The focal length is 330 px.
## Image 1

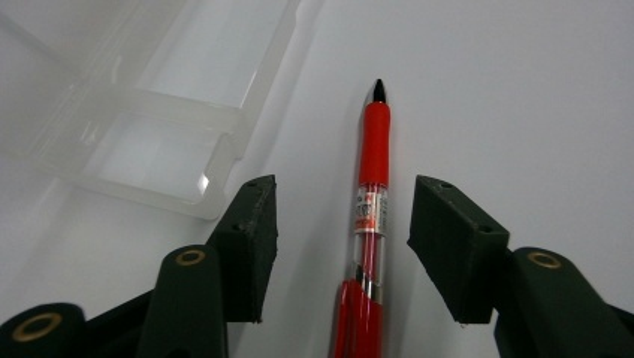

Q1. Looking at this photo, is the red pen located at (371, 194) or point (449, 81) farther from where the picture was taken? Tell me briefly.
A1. The more distant is point (449, 81).

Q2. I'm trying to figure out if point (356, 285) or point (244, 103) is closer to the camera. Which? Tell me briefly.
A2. Pretty sure it's point (356, 285).

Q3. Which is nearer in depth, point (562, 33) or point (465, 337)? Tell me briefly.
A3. I'd say point (465, 337).

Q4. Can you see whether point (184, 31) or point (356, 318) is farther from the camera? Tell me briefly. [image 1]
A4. I think point (184, 31).

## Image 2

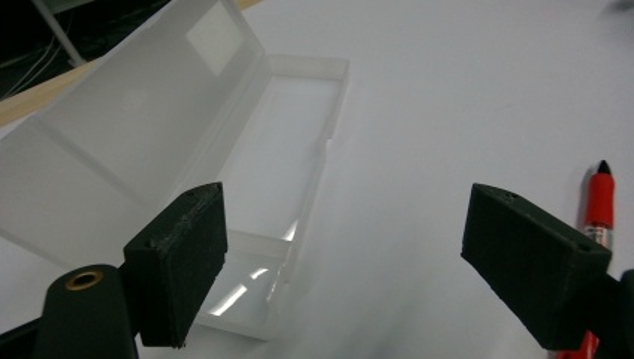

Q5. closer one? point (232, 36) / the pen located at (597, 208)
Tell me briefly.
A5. The pen located at (597, 208) is in front.

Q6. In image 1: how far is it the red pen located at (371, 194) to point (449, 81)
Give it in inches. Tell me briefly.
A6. Around 3.0 inches, point to point.

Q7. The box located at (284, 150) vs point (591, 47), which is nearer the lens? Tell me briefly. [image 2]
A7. That would be the box located at (284, 150).

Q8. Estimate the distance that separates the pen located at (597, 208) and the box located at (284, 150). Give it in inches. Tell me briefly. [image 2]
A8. 7.4 inches

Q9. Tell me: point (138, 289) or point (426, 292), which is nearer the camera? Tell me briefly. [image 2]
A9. It looks like point (138, 289) is nearer.

